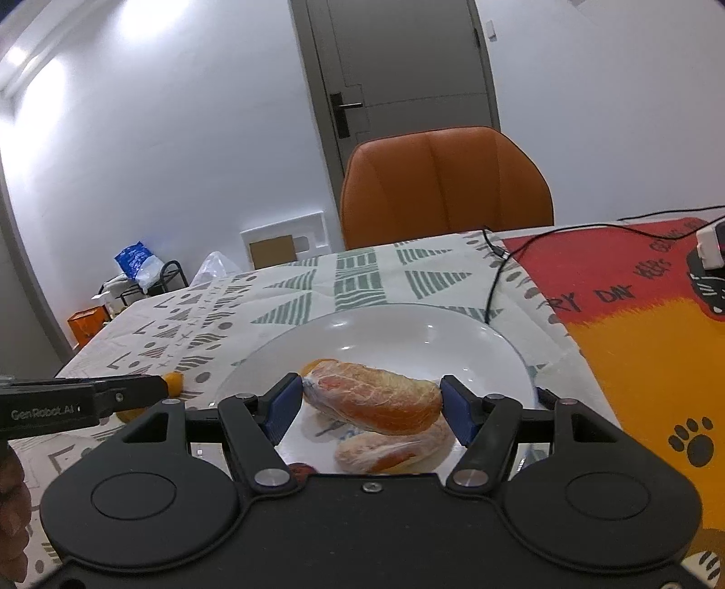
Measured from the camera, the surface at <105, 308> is 1.7 metres away.
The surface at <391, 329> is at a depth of 0.3 metres.
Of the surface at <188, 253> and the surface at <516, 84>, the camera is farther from the surface at <188, 253>.
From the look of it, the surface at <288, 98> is 1.4 metres from the camera.
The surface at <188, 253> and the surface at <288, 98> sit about 1.0 metres from each other.
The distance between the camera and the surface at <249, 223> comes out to 1.7 metres.
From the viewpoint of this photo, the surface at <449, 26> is 1.2 metres away.
